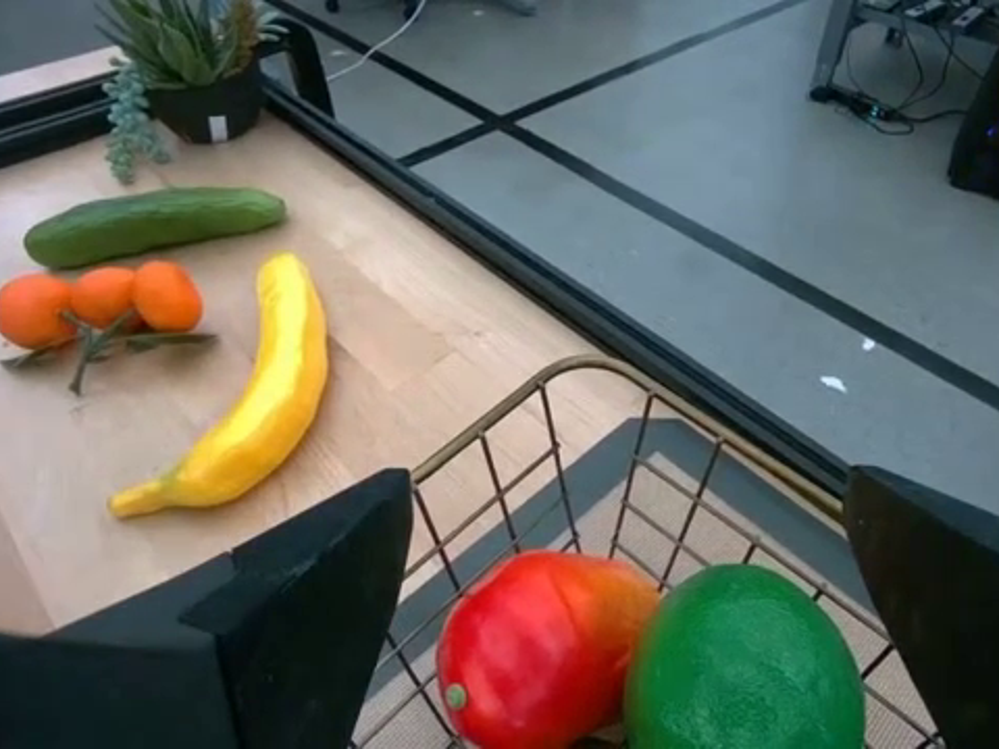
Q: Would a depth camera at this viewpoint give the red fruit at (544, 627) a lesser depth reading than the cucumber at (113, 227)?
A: yes
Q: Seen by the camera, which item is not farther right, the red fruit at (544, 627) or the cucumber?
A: the cucumber
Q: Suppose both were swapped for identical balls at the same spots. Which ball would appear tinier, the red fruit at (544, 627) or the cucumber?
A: the cucumber
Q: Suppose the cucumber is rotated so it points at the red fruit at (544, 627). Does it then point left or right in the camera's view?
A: right
